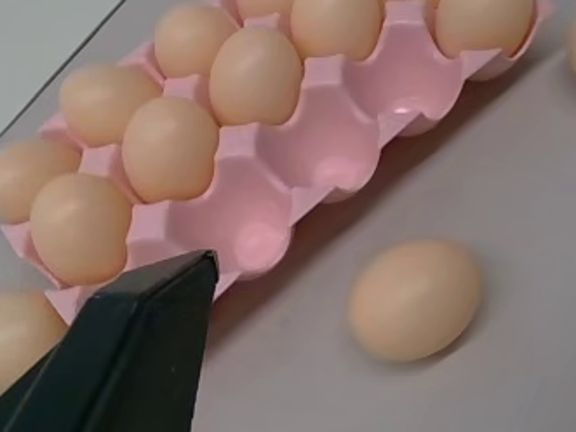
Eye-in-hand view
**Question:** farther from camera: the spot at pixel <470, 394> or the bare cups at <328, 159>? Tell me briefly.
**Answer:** I think the bare cups at <328, 159>.

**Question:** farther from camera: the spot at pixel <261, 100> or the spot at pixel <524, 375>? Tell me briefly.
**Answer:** I think the spot at pixel <261, 100>.

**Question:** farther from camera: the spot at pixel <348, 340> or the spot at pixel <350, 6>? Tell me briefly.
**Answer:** I think the spot at pixel <350, 6>.

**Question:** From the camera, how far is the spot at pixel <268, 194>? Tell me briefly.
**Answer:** Roughly 26.5 cm.

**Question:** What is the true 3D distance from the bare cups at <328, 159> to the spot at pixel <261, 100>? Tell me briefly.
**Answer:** Best guess: 3.5 cm.

